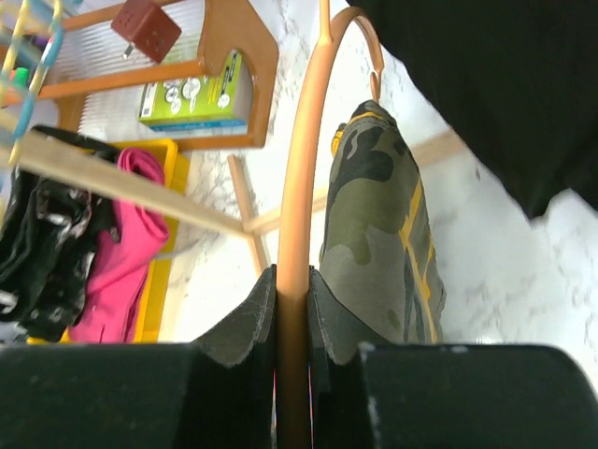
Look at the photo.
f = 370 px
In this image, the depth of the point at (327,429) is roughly 6.6 centimeters.
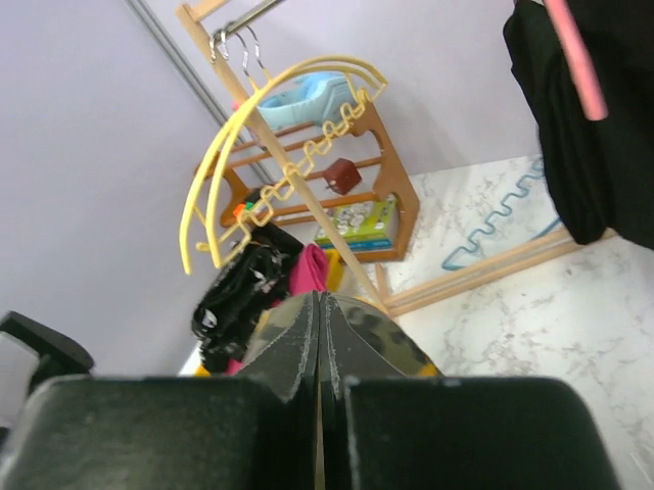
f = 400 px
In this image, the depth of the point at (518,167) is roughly 89.2 centimeters.
